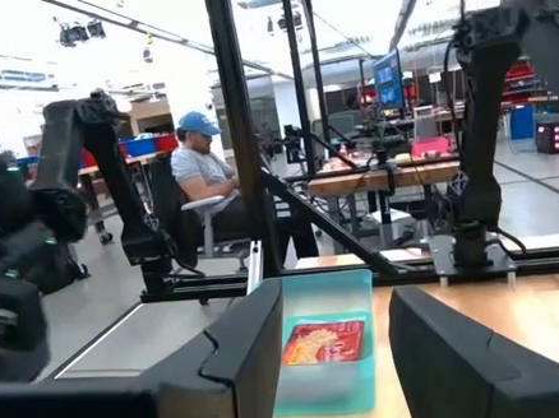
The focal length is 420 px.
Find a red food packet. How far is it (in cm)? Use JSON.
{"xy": [323, 343], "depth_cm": 55.8}
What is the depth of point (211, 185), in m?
2.628
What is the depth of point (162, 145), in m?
5.031
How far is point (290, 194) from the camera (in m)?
0.725
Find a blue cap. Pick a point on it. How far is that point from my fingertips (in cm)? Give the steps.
Where the fingertips would meet: at (340, 297), depth ≈ 10.9 cm
Blue cap: at (193, 122), depth ≈ 261.3 cm
Forward = object depth - fingertip depth = 261.3 - 10.9 = 250.4 cm
Right of the fingertips ≈ -68.2 cm
Down from the fingertips ≈ -67.4 cm
Total distance = √(forward² + right² + down²) = √(250.4² + (-68.2)² + (-67.4)²) = 268.1 cm
